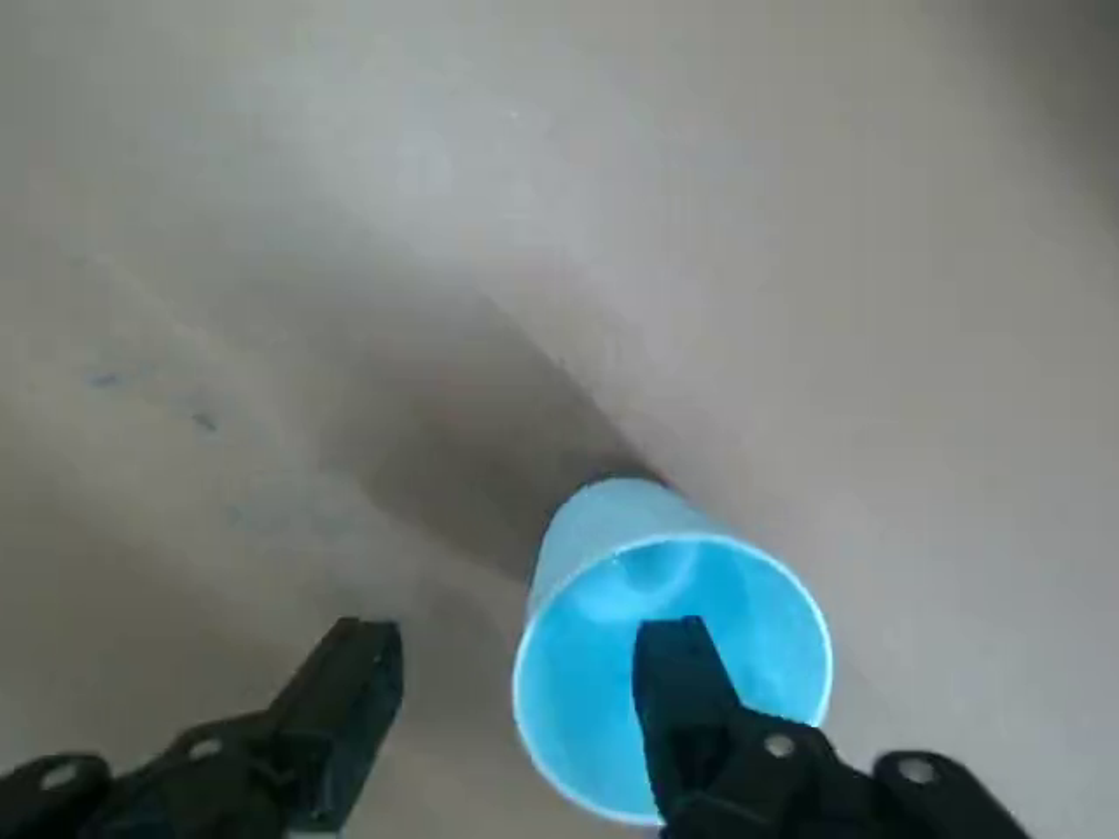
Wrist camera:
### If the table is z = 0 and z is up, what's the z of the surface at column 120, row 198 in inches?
0.0 inches

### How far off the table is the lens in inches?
8.9 inches

